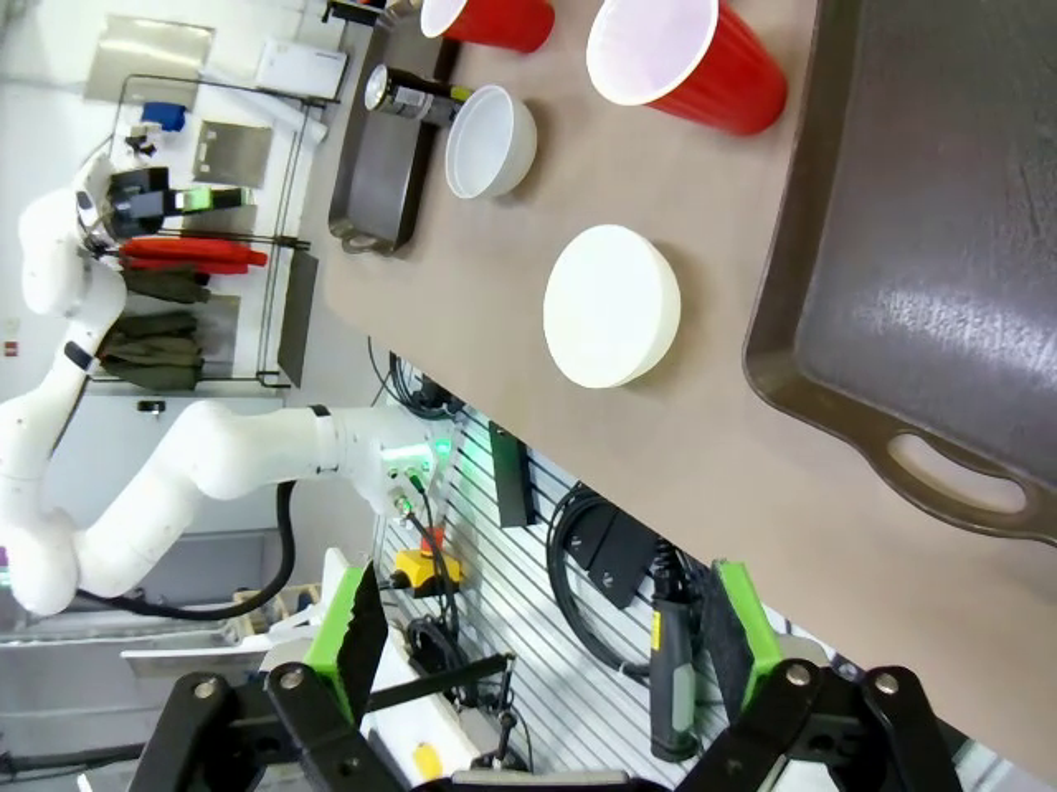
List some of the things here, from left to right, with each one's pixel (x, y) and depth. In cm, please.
dark green cloth: [149, 350]; 302.7 cm
dark green cloth: [152, 378]; 307.1 cm
dark green cloth: [170, 324]; 307.8 cm
dark green cloth: [180, 286]; 300.6 cm
red cloth: [208, 256]; 295.3 cm
black griddle tray: [385, 159]; 79.1 cm
white bowl: [491, 147]; 55.3 cm
white bowl: [611, 311]; 39.5 cm
red plastic cup: [697, 60]; 26.2 cm
black griddle tray: [910, 279]; 27.6 cm

